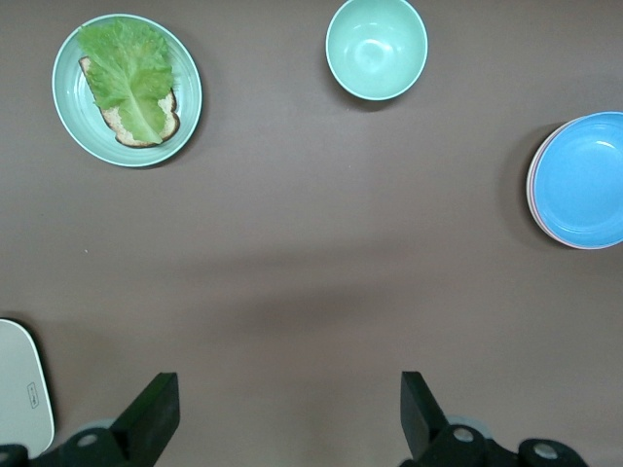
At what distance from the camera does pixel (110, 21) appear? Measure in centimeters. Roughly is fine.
About 50 centimeters.

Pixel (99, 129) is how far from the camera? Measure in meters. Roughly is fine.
That's 0.53 meters.

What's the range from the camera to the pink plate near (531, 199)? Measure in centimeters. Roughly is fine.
About 57 centimeters from the camera.

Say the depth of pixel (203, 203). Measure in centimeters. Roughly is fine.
Around 57 centimeters.

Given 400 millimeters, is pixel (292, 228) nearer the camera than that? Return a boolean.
False

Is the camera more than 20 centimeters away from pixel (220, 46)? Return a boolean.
True

